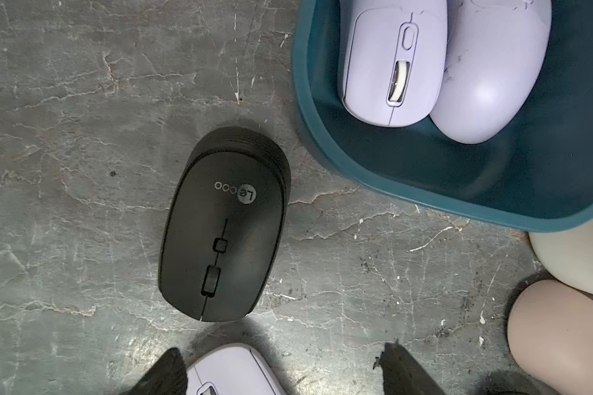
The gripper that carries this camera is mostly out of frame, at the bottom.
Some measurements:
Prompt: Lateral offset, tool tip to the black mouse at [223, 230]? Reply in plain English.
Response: Just about 0.030 m to the left.

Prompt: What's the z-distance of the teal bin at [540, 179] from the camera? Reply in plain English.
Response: It's 0.169 m away.

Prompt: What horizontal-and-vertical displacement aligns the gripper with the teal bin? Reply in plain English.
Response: 0.141 m to the right and 0.020 m up should do it.

